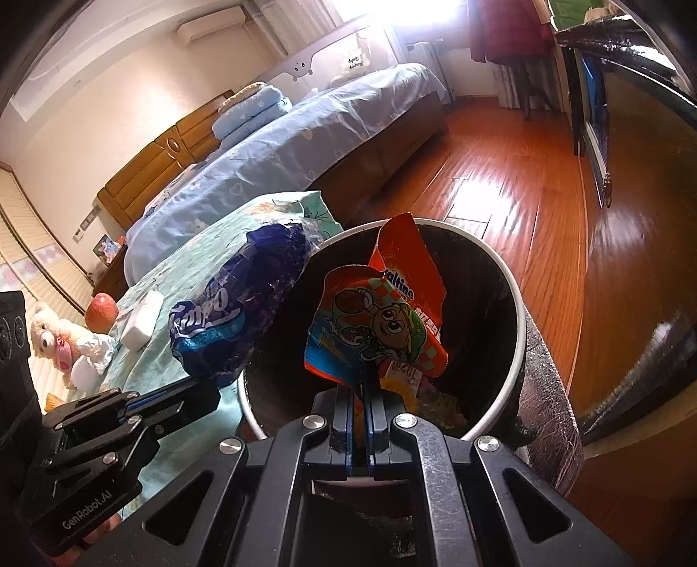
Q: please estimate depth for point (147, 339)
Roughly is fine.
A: 246 mm
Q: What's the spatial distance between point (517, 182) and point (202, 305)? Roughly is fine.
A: 1163 mm
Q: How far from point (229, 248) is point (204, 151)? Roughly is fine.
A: 2628 mm
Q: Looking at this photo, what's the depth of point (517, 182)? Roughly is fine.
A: 874 mm
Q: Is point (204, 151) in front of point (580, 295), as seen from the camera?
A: no
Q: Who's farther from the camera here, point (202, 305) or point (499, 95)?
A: point (499, 95)
